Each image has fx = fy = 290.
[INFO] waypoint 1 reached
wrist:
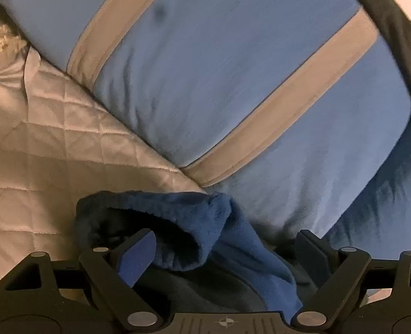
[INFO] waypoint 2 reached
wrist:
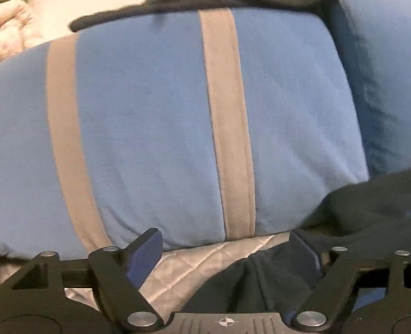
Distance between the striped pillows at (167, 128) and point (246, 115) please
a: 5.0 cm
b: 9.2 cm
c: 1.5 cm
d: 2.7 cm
b
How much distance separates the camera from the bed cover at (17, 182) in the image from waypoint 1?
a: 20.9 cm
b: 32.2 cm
a
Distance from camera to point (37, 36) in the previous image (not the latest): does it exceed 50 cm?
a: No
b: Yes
a
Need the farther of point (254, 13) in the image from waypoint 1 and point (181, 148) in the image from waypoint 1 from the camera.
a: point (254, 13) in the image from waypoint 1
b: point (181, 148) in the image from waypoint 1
b
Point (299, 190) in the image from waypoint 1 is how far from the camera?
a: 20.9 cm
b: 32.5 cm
b
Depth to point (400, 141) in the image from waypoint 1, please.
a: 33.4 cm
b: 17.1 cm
a
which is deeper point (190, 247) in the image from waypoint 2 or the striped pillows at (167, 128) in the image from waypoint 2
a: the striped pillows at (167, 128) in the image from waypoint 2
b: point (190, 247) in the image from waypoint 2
b
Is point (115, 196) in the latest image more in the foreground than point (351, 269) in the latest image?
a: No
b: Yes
a
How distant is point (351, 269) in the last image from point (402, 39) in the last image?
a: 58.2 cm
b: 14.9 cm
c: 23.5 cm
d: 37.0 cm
d
